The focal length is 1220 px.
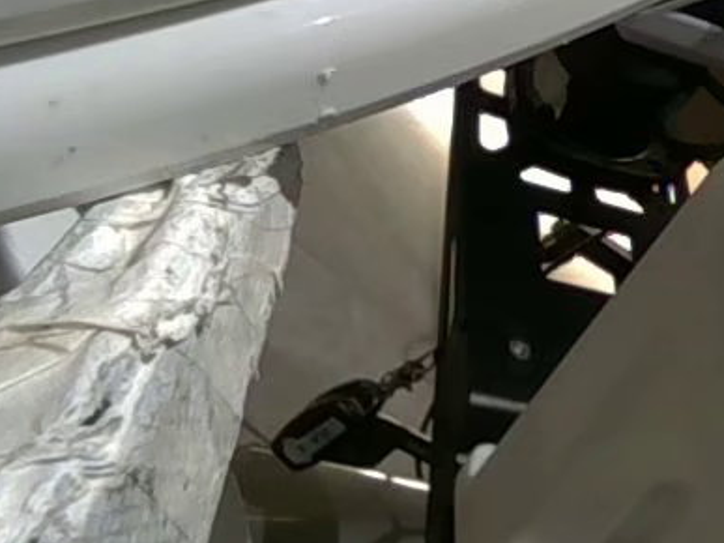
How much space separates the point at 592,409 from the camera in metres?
0.433

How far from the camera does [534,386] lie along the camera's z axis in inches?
22.67

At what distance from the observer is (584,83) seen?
64.8 cm

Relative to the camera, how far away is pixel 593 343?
1.435 feet

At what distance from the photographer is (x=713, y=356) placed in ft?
1.158

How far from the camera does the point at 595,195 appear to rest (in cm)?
66.4

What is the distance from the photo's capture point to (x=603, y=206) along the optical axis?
2.172 feet

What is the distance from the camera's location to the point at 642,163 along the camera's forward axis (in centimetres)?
68.0
